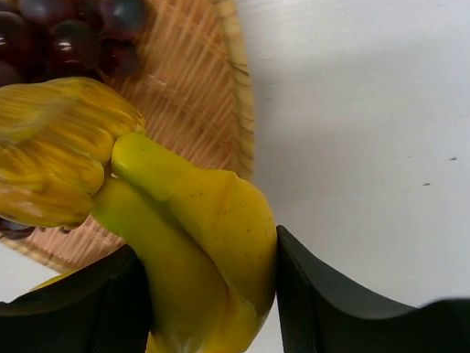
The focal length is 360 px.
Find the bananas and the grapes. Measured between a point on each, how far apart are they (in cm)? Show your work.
Bananas: at (206, 241), depth ~ 10.9 cm
Grapes: at (32, 40), depth ~ 13.6 cm
Gap in the image plane ~ 10.1 cm
Depth gap = 13.6 - 10.9 = 2.7 cm
Straight-line distance = sqrt(gap in the image plane**2 + depth gap**2) = sqrt(10.1**2 + 2.7**2) = 10.5 cm
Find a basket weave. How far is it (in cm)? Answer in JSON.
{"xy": [187, 76], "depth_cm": 18.2}
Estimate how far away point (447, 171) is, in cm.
22.9
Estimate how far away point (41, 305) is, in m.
0.067
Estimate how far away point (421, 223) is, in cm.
24.6
